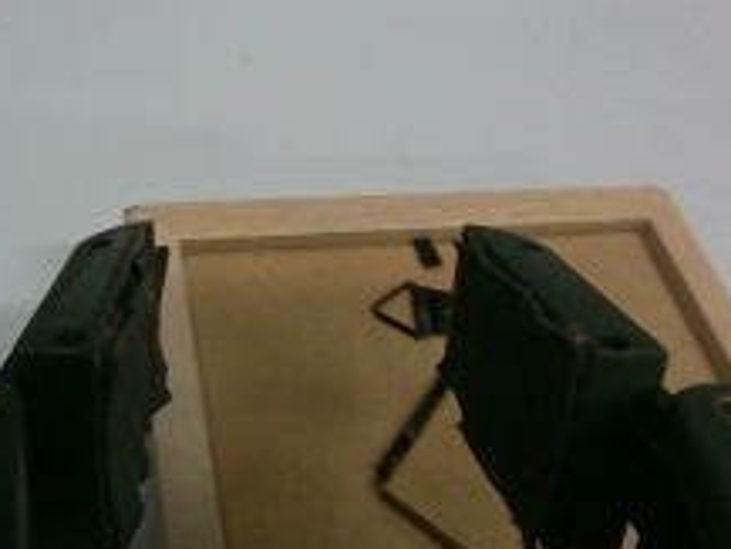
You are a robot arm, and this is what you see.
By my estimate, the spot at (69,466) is 7 centimetres from the camera.
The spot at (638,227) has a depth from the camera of 20 centimetres.
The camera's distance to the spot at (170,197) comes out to 18 centimetres.
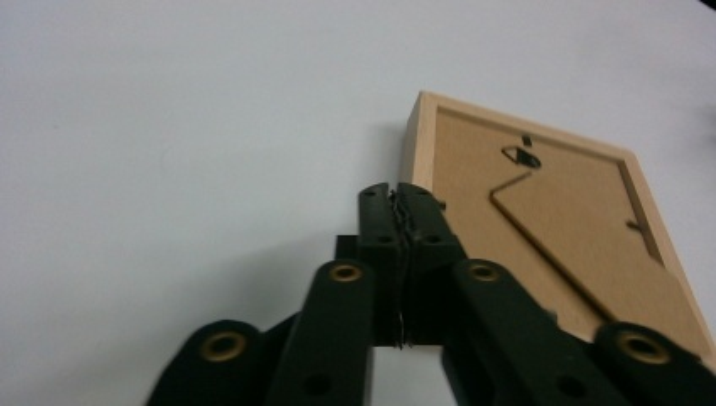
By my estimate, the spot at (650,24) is 39 centimetres from the camera.
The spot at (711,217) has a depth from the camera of 23 centimetres.
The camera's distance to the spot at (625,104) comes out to 28 centimetres.
